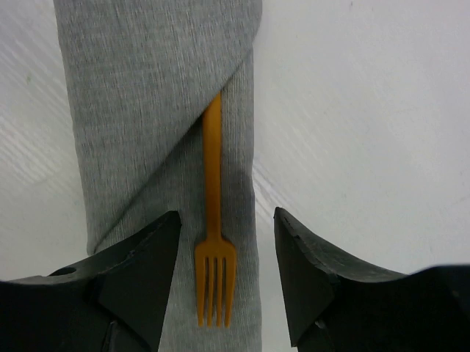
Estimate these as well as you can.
the grey cloth seen at (147, 62) less than 4.7cm from the end effector fingertips
Answer in JSON. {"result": false}
Find the left/right offset of the fork seen at (214, 249) relative to the tips of the gripper. Measure in centimetres. Answer in JSON. Positive means left. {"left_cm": 0.6}
